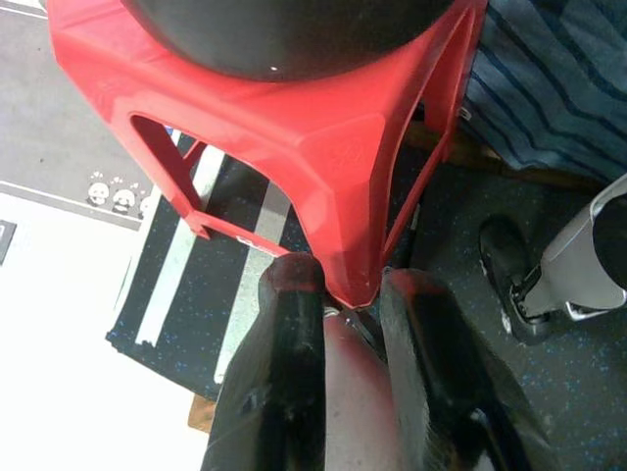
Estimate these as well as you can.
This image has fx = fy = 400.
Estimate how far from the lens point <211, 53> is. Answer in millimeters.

About 207 mm.

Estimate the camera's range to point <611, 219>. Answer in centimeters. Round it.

About 34 cm.

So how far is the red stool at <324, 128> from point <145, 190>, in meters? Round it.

About 0.60 m.

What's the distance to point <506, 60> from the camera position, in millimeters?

About 476 mm.

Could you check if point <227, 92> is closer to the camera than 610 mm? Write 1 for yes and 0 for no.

1

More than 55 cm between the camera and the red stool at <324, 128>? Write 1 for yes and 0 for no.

0

